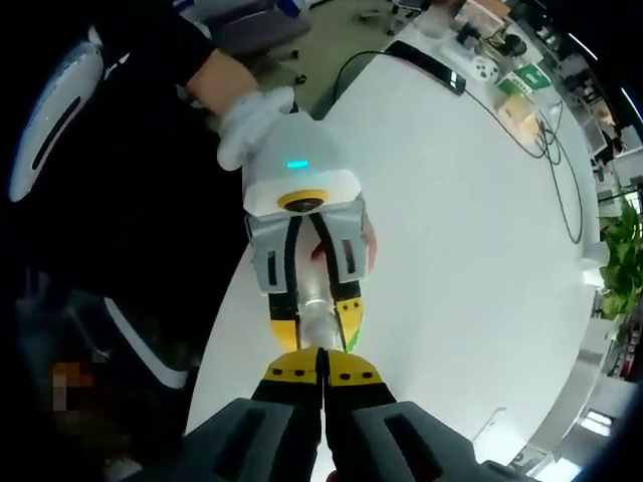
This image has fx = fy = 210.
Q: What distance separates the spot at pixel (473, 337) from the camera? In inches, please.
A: 9.8 in or so.
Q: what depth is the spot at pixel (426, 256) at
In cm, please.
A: Approximately 24.6 cm.
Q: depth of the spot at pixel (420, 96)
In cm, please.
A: About 25.6 cm.
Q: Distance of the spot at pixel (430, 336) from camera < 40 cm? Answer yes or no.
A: Yes.
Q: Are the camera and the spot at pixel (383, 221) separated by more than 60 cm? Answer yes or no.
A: No.
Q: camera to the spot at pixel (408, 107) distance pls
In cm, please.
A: Maybe 25.3 cm.
